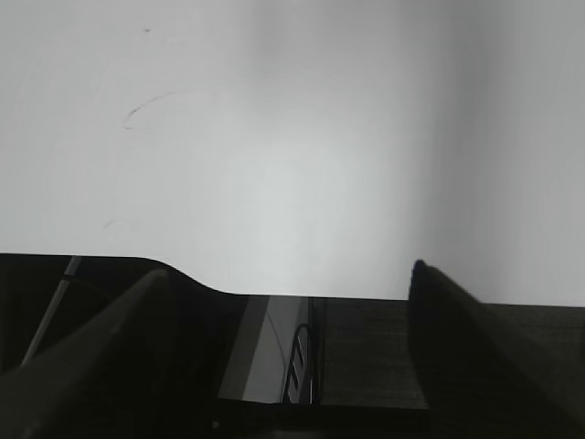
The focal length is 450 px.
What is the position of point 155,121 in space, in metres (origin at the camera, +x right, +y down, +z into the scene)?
(-0.083, -0.049, 0.268)

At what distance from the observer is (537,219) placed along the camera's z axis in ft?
0.896

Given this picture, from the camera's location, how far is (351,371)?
1.305m

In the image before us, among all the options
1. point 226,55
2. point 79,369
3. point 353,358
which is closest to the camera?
point 79,369

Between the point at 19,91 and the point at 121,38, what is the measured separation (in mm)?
71

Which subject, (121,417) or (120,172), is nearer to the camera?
(121,417)

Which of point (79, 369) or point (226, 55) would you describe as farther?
point (226, 55)

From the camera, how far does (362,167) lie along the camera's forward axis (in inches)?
10.60

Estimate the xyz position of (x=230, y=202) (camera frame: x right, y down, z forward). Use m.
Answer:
(-0.040, 0.000, 0.282)

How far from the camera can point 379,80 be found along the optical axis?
0.253 meters

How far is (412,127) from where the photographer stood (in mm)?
260

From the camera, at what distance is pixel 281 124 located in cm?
26.4

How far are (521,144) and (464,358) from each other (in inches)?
8.04

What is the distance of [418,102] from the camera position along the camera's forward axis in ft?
0.838

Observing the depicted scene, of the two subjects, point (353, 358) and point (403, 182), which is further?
point (353, 358)

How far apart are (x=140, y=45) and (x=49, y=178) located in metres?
0.104

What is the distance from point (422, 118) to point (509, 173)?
6.2 cm

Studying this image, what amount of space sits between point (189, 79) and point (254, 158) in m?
0.059

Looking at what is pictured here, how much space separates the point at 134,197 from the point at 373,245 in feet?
0.506

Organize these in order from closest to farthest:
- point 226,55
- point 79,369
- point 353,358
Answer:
point 79,369
point 226,55
point 353,358

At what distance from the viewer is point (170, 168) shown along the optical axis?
0.909ft

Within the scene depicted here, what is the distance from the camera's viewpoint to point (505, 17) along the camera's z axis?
239mm

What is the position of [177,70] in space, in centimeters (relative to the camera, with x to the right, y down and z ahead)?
(-6.7, -7.6, 25.8)
